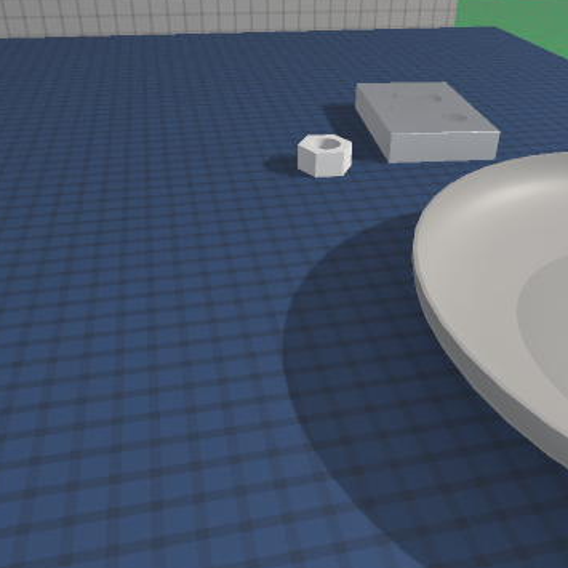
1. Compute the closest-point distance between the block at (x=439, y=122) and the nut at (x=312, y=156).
~2.8 cm
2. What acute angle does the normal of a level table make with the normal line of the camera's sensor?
~56 deg
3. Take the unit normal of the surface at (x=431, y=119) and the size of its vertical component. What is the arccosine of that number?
~0 deg
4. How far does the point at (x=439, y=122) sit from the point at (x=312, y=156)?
~10.3 cm
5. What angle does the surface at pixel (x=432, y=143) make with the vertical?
~0 deg
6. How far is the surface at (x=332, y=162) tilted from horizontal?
~90 deg
